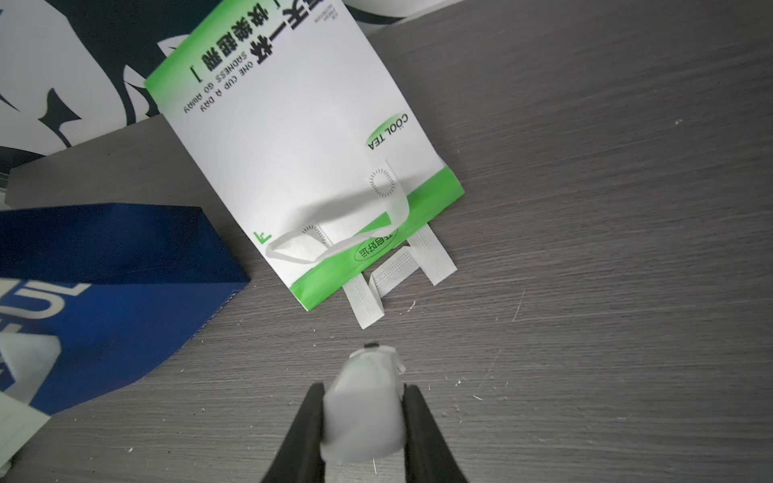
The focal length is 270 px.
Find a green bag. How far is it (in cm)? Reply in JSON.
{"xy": [293, 147], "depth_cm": 25.5}
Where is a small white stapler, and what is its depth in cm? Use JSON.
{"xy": [363, 422], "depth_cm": 7.5}
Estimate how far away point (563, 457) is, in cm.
20.7
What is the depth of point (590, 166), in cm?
23.6
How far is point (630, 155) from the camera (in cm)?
22.9
